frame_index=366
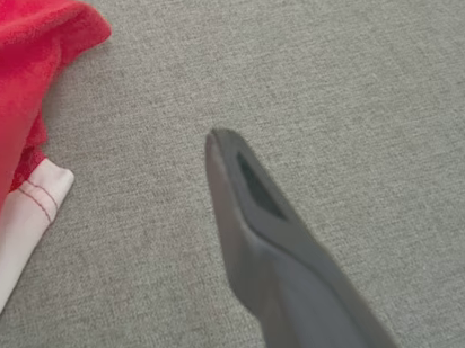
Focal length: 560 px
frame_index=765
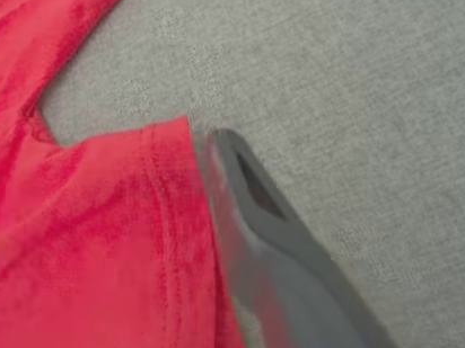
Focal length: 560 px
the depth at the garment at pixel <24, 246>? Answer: 20.4cm
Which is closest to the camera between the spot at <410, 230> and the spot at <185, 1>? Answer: the spot at <410, 230>
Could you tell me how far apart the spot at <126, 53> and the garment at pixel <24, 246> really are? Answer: 10.4cm
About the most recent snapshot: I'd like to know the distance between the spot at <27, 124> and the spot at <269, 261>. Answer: 19.3cm
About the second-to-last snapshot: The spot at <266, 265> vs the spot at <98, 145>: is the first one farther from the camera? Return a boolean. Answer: false
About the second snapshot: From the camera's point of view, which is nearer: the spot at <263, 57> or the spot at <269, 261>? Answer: the spot at <269, 261>
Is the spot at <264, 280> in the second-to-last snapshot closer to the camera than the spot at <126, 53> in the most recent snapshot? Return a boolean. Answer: true
